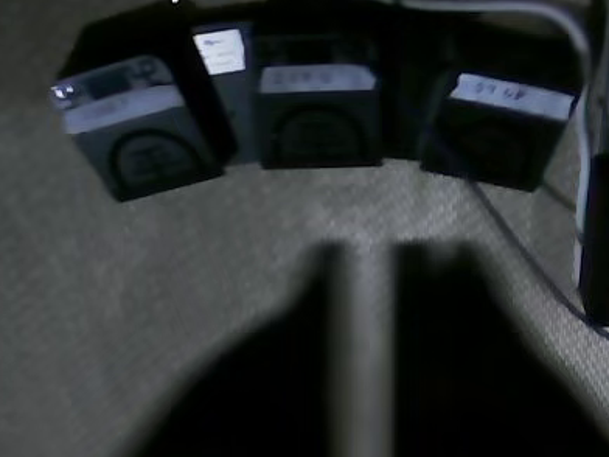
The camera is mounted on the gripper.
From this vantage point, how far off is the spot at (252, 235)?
The depth is 28 inches.
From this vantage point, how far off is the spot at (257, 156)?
The depth is 25 inches.
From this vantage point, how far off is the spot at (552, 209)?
The depth is 26 inches.
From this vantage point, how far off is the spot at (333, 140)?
The depth is 24 inches.
